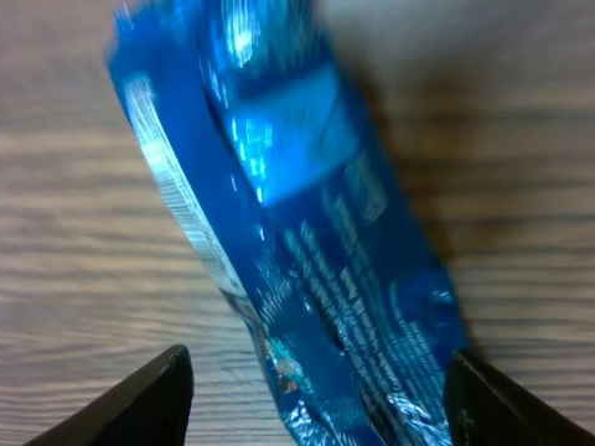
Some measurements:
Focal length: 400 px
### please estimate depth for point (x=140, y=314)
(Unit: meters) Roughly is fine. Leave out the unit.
0.13

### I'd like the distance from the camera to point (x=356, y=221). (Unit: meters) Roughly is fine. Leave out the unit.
0.09

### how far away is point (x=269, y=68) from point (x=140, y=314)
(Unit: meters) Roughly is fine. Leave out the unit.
0.09

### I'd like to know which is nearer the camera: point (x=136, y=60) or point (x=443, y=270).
point (x=136, y=60)

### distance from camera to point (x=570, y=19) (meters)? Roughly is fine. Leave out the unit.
0.09

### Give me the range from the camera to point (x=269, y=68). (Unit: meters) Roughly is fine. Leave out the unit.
0.08

